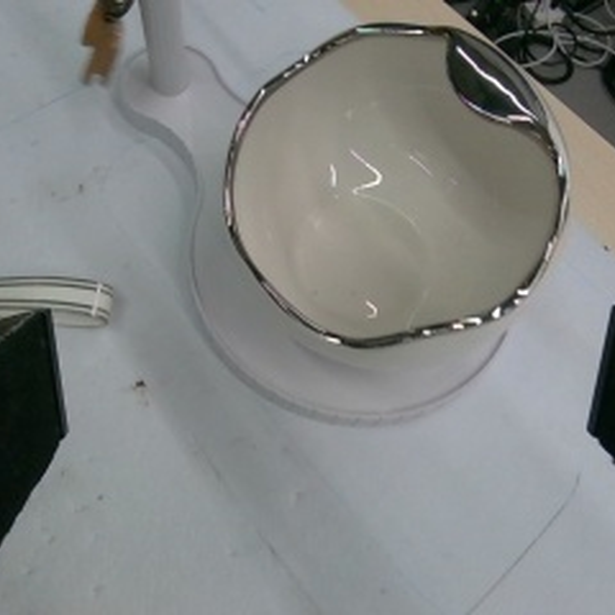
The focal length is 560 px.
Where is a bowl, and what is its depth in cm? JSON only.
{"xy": [395, 167], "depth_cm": 25.4}
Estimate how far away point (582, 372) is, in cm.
27.8
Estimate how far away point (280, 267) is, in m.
0.244
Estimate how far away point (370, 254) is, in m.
0.272
